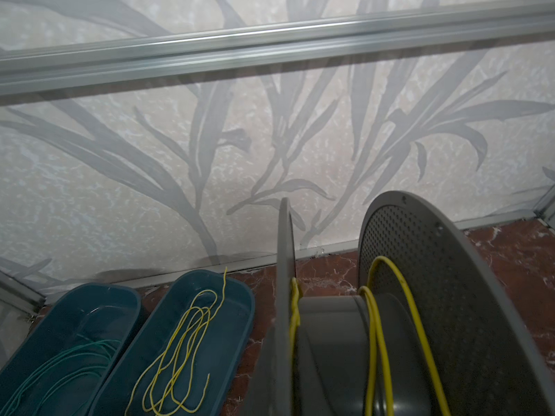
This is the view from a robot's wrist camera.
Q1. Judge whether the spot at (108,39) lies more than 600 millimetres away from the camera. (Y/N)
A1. N

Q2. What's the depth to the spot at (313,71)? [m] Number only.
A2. 0.31

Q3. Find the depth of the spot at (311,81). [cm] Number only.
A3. 31

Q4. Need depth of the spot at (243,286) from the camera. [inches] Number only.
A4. 16

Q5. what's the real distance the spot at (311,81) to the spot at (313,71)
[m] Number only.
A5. 0.01

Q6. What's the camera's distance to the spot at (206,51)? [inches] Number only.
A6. 10

